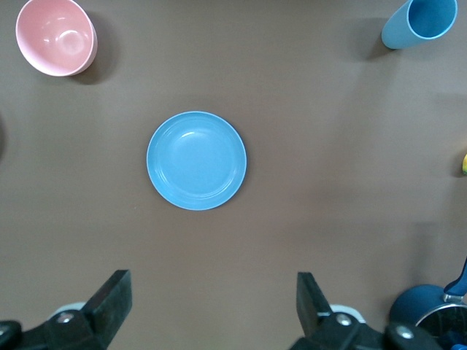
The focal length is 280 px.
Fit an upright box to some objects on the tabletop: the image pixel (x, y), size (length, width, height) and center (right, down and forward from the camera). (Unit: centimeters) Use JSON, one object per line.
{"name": "blue plate", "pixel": [196, 160], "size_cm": [19.5, 19.5, 1.7], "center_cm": [-7.4, -2.7, 57.7]}

